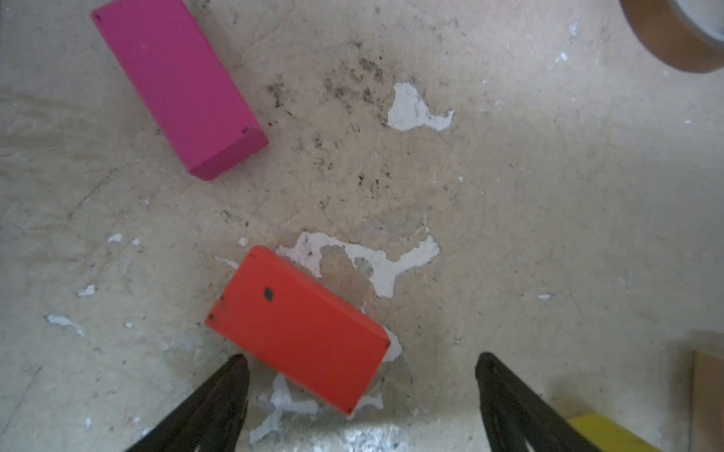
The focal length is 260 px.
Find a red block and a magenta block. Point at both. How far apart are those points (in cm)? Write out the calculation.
Red block: at (298, 329), depth ~ 8.9 cm
Magenta block: at (180, 86), depth ~ 8.7 cm
Gap in the image plane ~ 8.8 cm
Depth gap = 8.9 - 8.7 = 0.2 cm
Straight-line distance = sqrt(gap in the image plane**2 + depth gap**2) = sqrt(8.8**2 + 0.2**2) = 8.8 cm
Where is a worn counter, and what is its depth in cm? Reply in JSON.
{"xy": [549, 196], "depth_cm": 12.2}
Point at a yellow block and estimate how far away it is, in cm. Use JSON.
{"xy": [611, 434], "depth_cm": 10.6}
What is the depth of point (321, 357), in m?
0.089
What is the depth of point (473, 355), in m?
0.113
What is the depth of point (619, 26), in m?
0.134
